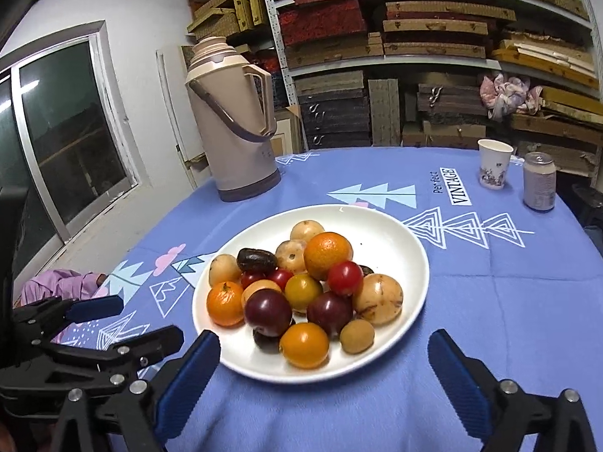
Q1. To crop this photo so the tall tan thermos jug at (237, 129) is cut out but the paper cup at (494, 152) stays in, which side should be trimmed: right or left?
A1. left

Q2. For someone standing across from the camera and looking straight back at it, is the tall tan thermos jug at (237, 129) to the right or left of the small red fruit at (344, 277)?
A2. right

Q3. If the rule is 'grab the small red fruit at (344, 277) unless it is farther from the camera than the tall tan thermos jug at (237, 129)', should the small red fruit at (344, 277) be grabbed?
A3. yes

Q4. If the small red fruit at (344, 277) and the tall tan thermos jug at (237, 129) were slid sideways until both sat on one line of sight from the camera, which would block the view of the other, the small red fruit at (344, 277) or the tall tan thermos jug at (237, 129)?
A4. the small red fruit

